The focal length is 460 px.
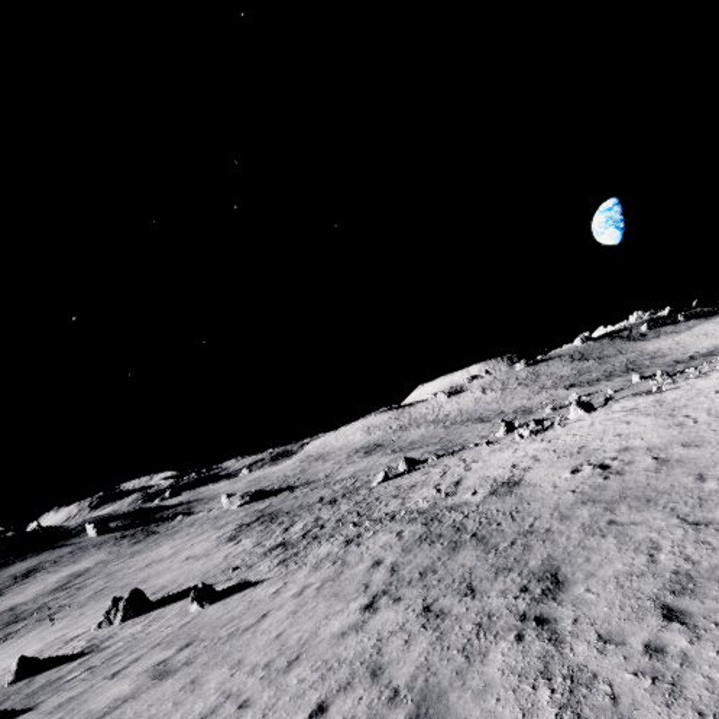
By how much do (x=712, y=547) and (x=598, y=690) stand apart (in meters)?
4.15

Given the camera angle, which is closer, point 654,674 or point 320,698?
point 654,674

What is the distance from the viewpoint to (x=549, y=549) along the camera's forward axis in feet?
35.4

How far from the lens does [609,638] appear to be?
264 inches

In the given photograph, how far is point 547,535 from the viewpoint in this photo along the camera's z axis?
458 inches

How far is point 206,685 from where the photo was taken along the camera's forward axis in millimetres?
10047

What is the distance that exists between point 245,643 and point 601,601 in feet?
29.2

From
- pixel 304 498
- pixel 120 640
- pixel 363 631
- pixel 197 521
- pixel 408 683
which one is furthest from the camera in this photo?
pixel 197 521

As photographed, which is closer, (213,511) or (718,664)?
(718,664)

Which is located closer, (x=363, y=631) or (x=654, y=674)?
(x=654, y=674)

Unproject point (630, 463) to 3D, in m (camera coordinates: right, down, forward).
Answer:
(8.78, 3.47, 14.92)

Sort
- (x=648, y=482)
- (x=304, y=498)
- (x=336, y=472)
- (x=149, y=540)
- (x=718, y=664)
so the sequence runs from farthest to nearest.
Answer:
(x=336, y=472)
(x=149, y=540)
(x=304, y=498)
(x=648, y=482)
(x=718, y=664)

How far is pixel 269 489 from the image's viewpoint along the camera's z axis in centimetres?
7823

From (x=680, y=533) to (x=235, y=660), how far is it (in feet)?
34.1

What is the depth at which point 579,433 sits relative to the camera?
23800mm

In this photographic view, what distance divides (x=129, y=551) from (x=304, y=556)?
4208cm

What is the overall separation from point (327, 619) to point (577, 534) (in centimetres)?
653

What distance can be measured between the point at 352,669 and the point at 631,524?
22.9ft

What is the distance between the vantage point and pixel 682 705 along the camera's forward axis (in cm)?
509

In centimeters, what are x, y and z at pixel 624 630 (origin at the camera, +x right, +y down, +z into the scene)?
(399, 412, 679)

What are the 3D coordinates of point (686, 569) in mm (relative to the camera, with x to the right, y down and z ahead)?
(5636, 3662, 7825)

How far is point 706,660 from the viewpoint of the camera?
564 centimetres

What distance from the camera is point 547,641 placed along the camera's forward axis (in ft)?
23.5
